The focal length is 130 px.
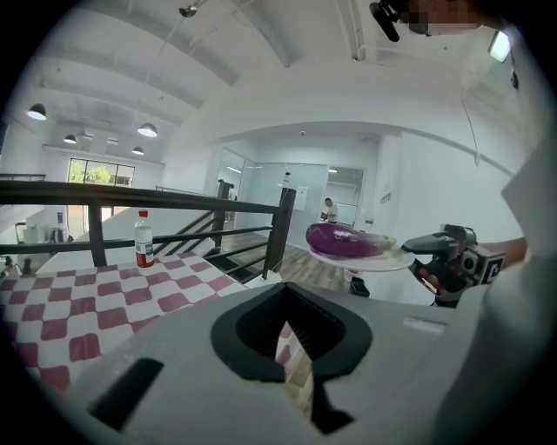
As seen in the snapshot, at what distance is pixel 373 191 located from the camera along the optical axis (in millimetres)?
2758

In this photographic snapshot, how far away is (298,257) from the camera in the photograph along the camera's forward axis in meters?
3.006

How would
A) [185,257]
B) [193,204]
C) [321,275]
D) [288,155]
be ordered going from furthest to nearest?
[288,155], [321,275], [193,204], [185,257]

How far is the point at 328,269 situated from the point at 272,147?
3965 millimetres

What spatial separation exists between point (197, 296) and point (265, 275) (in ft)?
4.327

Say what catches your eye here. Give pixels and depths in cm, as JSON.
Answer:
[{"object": "eggplant", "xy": [344, 241], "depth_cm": 15.9}, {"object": "plate", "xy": [376, 260], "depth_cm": 15.9}]

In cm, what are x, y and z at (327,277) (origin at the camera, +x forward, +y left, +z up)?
(225.3, -83.2, -104.4)

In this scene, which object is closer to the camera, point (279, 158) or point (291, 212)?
point (291, 212)

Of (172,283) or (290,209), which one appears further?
(290,209)

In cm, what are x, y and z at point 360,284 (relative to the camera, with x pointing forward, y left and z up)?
(149.5, -103.4, -84.1)

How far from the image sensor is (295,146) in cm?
367.6

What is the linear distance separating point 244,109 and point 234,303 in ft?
9.864

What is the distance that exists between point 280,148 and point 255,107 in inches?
80.71

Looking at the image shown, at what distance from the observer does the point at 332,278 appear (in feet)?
7.320

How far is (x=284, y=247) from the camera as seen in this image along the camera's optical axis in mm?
1834

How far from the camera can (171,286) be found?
33.4 cm

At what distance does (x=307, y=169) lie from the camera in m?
3.658

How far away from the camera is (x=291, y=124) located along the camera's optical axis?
163.8 cm
